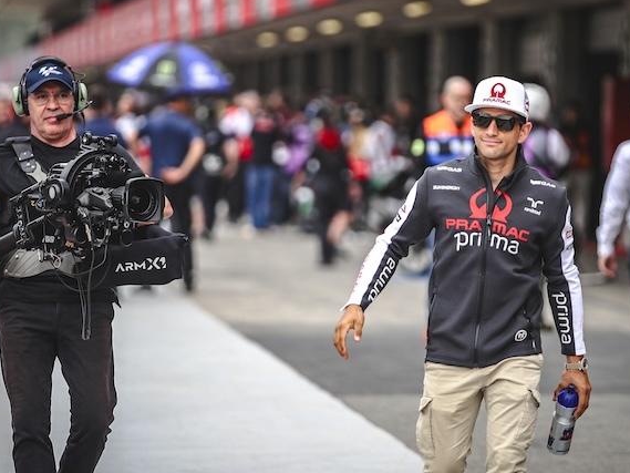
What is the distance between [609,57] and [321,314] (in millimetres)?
16889

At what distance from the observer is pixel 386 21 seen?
50358 mm

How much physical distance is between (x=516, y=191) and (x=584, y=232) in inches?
1138

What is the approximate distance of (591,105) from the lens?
4238 cm

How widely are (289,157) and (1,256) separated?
34.7m

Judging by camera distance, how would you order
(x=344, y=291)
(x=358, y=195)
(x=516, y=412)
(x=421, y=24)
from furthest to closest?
(x=421, y=24), (x=358, y=195), (x=344, y=291), (x=516, y=412)

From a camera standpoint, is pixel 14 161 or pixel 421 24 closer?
pixel 14 161

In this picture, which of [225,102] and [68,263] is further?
[225,102]

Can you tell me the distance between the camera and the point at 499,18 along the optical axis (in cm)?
4621

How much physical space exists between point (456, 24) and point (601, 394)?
3288cm

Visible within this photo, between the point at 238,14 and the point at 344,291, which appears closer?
the point at 344,291

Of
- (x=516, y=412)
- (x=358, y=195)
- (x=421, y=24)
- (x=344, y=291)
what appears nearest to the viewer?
(x=516, y=412)

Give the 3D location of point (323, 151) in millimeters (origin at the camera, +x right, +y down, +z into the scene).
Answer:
(101, -971, 34085)

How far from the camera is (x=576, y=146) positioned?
36.9 metres

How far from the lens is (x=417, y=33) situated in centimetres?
5585

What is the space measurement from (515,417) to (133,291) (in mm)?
18050

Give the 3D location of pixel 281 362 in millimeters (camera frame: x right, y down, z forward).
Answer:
(-223, 849, 20124)

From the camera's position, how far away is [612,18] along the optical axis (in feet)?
131

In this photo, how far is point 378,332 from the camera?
23506mm

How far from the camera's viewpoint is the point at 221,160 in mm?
43528

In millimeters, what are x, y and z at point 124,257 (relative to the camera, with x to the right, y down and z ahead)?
(-649, 72, 10191)

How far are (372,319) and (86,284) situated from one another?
15.1 metres

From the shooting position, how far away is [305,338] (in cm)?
2284
